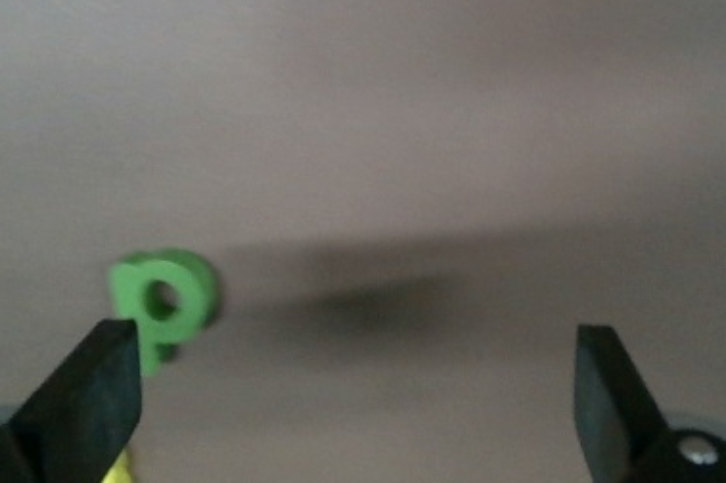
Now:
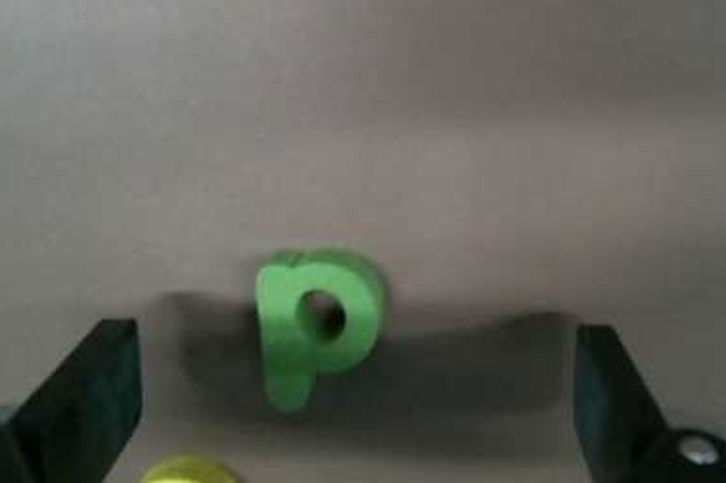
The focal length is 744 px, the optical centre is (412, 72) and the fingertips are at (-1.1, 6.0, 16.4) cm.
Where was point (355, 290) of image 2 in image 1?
[187, 280]
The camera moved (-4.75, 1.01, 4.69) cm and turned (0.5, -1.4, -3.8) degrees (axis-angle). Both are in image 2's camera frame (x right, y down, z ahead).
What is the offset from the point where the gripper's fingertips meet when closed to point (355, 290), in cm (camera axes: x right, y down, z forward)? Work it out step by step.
In image 1: (187, 280)
Lens distortion: small
Corrected for the turn = (187, 280) rotated by (-0.5, 1.4, 3.8) degrees = (193, 271)
Shift in x = 193 - 355 = -162 px
Pixels from centre = 193 - 412 = -219 px
Depth = (focal length · move right - pixels from centre · move ahead) / shift = (744 · (-4.75) - (-219) · 4.69) / (-162) = (-3534 - (-1027.11)) / (-162) = -2506.89 / (-162) = 15.5 cm
Right of the camera = (x - centre x) · depth / focal length = (355 - 412) · 15.5 / 744 = -1.2 cm
Down from the camera = (y - centre y) · depth / focal length = (290 - 72) · 15.5 / 744 = 4.5 cm
From the fingertips = (right, down, depth) - fingertips = (-1.2, 4.5, 15.5) - (-1.1, 6.0, 16.4) = (-0.1, -1.5, -0.9) cm
If I closed now, would that point be between the fingertips? maybe
